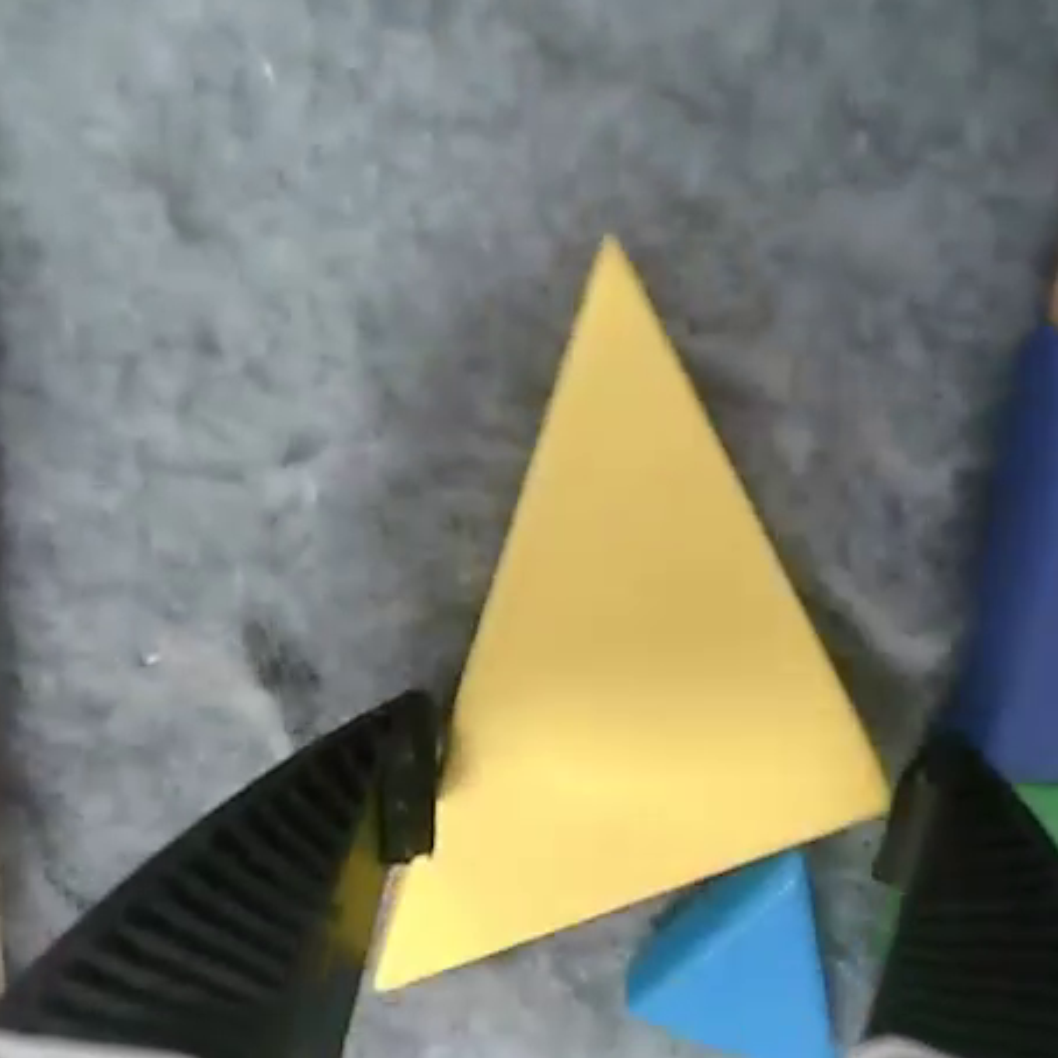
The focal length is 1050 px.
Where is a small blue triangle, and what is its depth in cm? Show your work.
Pixel: (742, 965)
Edge pixels: (627, 998), (823, 969)
Apparent size = √((823 - 627)² + (998 - 969)²) = 198 px
Actual size ≈ 2.5 cm
Depth = focal length · actual size / apparent size = 1050 · 2.5 / 198 = 13.3 cm
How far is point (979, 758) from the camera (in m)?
0.110
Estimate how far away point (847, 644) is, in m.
0.116
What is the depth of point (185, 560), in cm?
11.4
